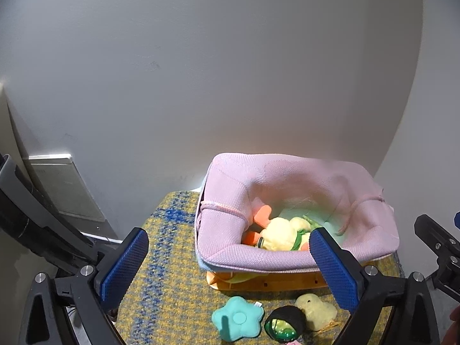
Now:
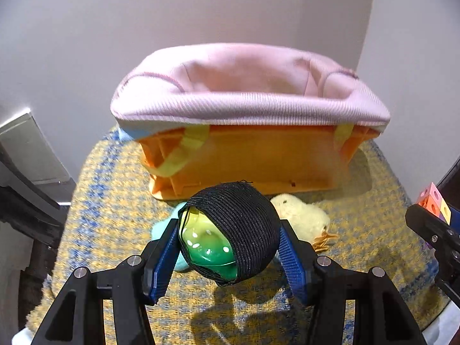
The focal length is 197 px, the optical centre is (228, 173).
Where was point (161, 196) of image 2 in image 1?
[217, 287]
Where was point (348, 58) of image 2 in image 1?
[379, 149]
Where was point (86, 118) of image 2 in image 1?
[132, 180]
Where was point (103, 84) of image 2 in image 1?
[153, 157]
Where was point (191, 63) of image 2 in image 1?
[251, 184]
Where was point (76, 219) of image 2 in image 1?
[137, 292]
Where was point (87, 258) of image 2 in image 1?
[152, 326]
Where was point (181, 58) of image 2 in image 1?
[242, 178]
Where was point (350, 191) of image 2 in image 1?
hidden
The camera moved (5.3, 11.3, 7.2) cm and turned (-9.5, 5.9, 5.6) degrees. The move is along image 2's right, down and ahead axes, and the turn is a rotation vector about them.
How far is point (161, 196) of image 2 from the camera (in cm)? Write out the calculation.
Same point in image 1: (217, 287)
Lens distortion: too large to triangulate
Estimated depth: about 24.2 cm
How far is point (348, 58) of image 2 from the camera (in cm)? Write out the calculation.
Same point in image 1: (379, 149)
Lens distortion: too large to triangulate
Estimated depth: about 35.9 cm
